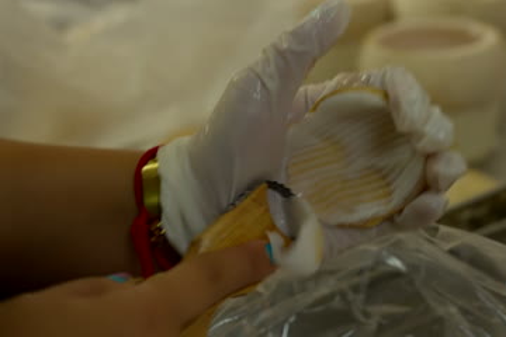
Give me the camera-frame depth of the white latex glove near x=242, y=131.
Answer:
I'd say 666 millimetres.
